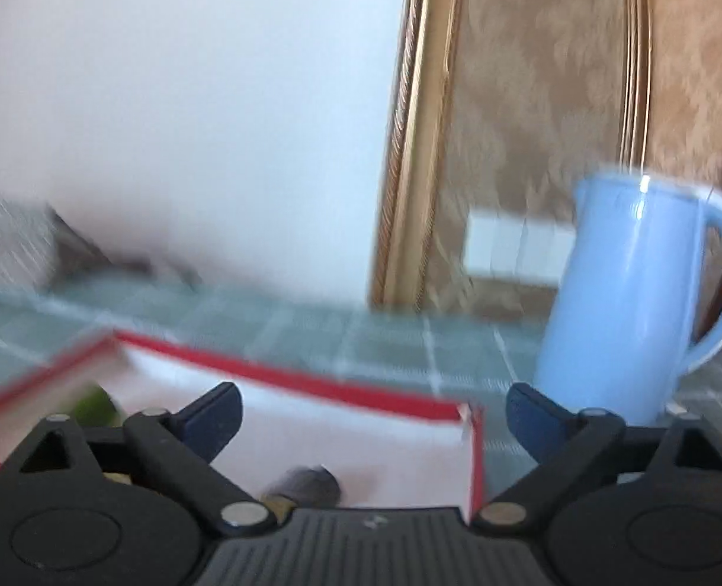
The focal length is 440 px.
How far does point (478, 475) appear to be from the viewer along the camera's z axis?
0.777 feet

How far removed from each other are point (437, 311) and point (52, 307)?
547 millimetres

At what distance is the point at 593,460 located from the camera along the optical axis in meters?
0.068

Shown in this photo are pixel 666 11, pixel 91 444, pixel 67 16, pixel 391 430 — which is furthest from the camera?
pixel 67 16

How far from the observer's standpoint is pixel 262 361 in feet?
1.392

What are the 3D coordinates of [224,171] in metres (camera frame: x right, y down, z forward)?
(-0.238, -0.209, 0.722)

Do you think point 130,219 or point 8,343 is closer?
point 8,343

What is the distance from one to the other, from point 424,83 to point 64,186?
735mm

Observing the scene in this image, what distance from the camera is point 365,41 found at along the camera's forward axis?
645mm

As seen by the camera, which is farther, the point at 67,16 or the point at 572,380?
the point at 67,16

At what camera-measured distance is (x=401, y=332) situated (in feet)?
1.787

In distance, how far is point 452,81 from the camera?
0.579 m

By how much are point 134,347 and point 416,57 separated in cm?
51.8

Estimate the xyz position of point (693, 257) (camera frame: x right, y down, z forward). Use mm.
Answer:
(303, -30, 319)

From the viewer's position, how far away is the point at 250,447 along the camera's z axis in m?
0.288

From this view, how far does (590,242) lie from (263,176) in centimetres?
53.5

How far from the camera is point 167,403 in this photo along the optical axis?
324 millimetres
